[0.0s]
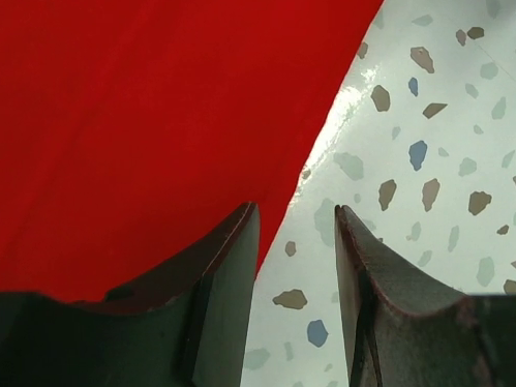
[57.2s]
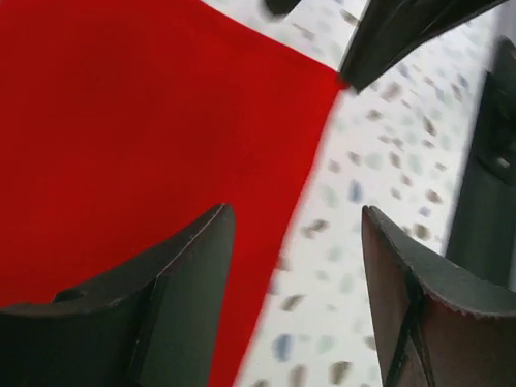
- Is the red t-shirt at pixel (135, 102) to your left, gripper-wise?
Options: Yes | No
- Yes
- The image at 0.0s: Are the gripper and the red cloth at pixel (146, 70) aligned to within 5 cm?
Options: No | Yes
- No
